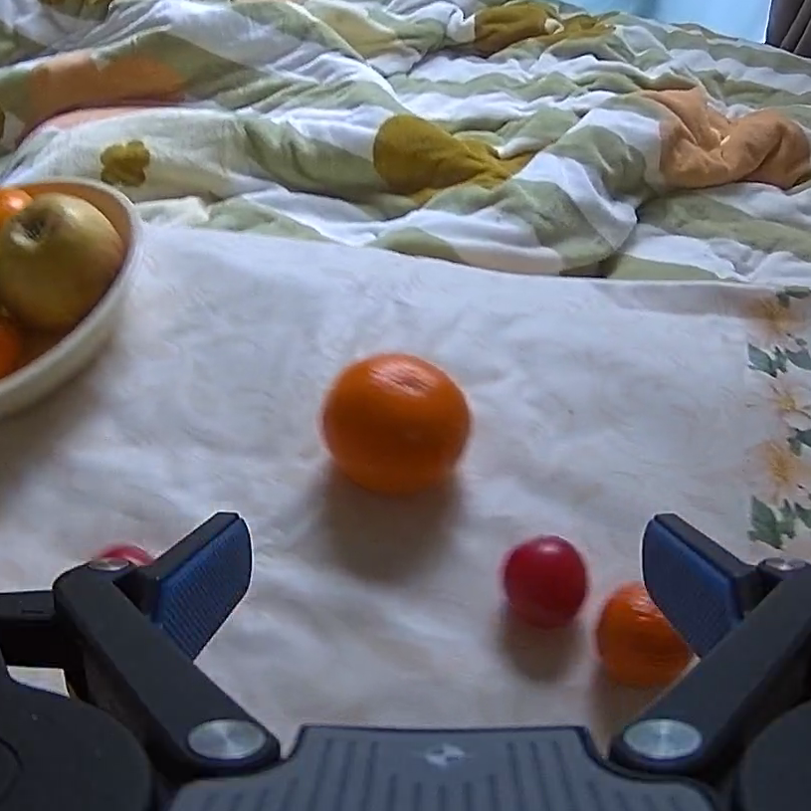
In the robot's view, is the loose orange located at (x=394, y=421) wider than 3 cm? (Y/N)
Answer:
Y
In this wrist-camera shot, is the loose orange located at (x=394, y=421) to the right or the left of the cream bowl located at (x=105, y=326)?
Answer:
Right
